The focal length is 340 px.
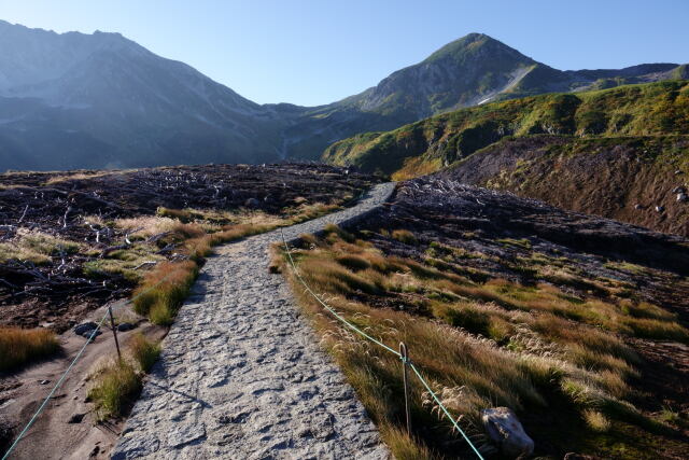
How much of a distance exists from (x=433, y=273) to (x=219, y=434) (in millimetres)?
14367

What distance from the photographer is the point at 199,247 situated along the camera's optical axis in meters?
17.7

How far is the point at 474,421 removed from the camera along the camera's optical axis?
4586 mm

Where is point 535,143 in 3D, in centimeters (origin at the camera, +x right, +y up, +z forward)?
(3511, 1582, 6250)

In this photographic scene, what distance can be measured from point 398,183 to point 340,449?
174 ft

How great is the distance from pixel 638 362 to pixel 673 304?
14.9 meters

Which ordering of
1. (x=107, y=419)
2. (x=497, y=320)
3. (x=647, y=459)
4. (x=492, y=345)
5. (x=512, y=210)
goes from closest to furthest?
(x=647, y=459), (x=107, y=419), (x=492, y=345), (x=497, y=320), (x=512, y=210)

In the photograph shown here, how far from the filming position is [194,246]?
18.3 metres

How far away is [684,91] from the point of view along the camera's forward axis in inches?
2357

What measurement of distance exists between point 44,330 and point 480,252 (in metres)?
24.6

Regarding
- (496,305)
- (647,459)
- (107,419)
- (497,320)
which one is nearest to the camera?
(647,459)

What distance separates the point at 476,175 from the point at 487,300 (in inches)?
2205

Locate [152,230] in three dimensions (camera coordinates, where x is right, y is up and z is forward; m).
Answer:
(-11.56, 0.00, 20.47)

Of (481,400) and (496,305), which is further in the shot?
(496,305)

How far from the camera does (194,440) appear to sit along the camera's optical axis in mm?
4891

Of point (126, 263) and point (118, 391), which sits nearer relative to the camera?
point (118, 391)

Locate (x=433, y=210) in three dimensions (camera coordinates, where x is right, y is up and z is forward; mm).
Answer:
(9978, 2177, 38219)

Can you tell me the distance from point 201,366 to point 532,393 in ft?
20.0

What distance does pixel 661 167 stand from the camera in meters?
43.1

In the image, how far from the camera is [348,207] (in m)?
38.0

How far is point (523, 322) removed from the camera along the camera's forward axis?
10.6 metres

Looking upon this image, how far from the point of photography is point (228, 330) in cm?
856

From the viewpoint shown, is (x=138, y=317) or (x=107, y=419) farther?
(x=138, y=317)
